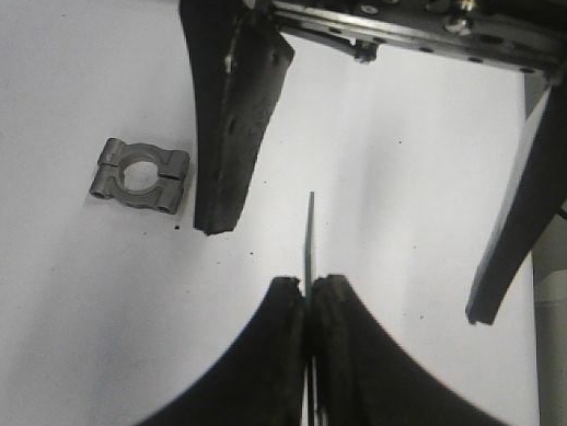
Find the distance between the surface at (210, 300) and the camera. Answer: 0.309 m
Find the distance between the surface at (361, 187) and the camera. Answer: 0.336 m
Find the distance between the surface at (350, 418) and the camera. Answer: 0.074 m
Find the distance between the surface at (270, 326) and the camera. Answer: 0.097 m
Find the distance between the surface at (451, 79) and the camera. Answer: 0.369 m
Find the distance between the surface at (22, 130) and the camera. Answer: 0.354 m
